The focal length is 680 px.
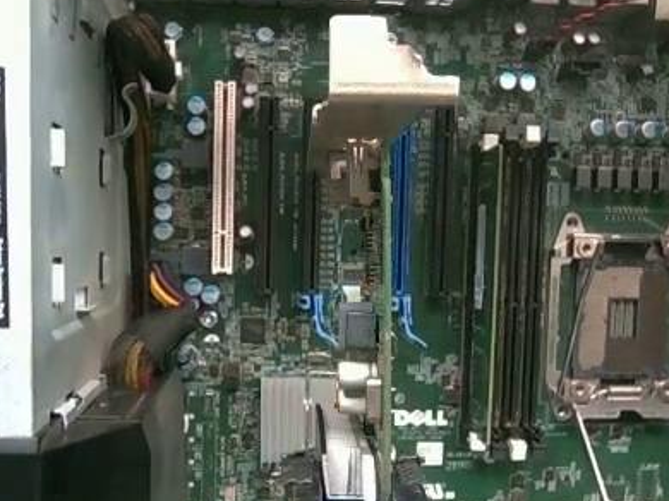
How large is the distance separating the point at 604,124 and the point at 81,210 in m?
0.247

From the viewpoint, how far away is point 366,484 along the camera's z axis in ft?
0.447

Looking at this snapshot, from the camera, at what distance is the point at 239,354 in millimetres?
317

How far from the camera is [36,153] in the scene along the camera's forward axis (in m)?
0.174

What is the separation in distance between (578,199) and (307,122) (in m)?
0.138

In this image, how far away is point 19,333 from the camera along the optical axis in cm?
16.7

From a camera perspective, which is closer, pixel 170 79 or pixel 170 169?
pixel 170 79

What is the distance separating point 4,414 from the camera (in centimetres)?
16.7

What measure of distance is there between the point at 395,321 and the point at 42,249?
18.5 centimetres

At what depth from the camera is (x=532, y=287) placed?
330mm

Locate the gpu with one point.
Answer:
(347, 429)

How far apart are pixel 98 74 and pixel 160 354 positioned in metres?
0.105

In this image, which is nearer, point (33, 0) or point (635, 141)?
point (33, 0)

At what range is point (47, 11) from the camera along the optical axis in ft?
0.593

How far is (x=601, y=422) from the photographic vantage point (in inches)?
13.37

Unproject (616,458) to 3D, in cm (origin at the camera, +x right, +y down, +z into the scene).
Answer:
(14.3, 10.6, 34.1)

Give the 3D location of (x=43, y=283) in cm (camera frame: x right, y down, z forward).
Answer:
(-7.8, 0.9, 17.9)
